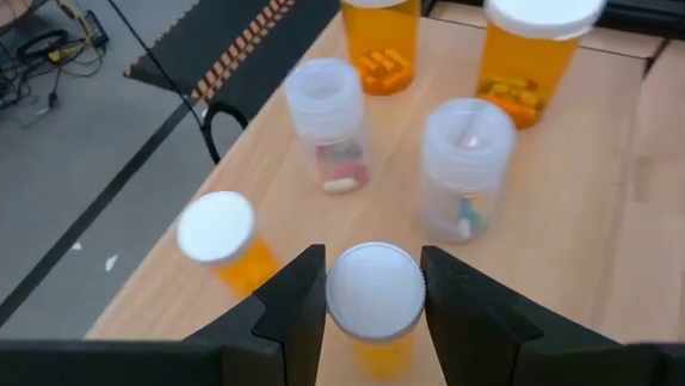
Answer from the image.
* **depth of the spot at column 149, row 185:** 4.9 feet
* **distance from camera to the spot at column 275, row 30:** 6.2 feet
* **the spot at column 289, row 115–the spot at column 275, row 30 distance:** 6.1 feet
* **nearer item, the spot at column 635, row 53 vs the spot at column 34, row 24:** The spot at column 635, row 53
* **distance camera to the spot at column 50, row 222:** 4.7 feet
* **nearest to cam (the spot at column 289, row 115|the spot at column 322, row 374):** The spot at column 322, row 374
